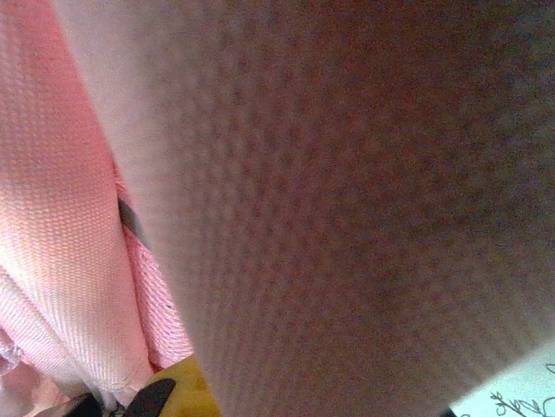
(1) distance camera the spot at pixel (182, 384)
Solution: 6.1 centimeters.
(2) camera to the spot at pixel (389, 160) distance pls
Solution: 5.1 centimeters.
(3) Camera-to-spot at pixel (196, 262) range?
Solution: 5.8 centimeters.
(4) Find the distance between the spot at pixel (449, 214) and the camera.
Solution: 5.2 centimeters.
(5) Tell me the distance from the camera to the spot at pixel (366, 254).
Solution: 5.4 centimeters.
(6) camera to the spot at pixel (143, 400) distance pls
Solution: 5.7 centimeters.
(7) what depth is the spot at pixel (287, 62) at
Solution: 4.7 centimeters.
